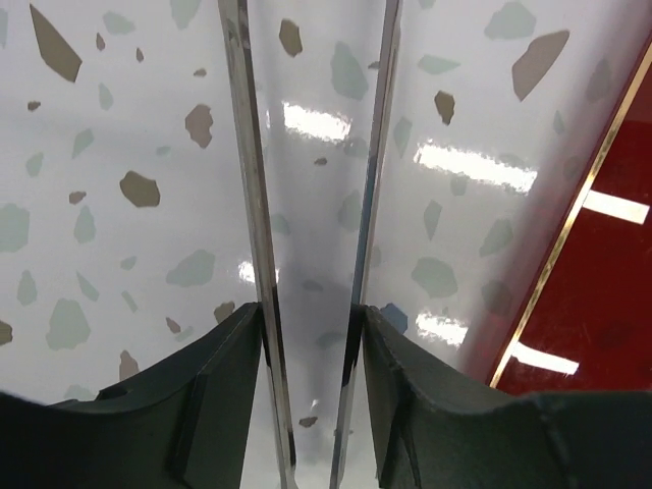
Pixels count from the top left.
Estimate depth: the point at [180, 162].
A: 17 centimeters B: 24 centimeters C: 35 centimeters D: 51 centimeters
Answer: A
the depth at the point at [390, 22]?
A: 8 centimeters B: 27 centimeters C: 4 centimeters D: 15 centimeters
Answer: D
The point at [553, 67] and the point at [153, 249]: which one is nearer to the camera?
A: the point at [553, 67] B: the point at [153, 249]
Answer: A
Range to the point at [628, 229]?
A: 3 centimeters B: 7 centimeters C: 32 centimeters D: 15 centimeters
Answer: D
Depth reading at the point at [526, 338]?
A: 16 centimeters B: 32 centimeters
Answer: A
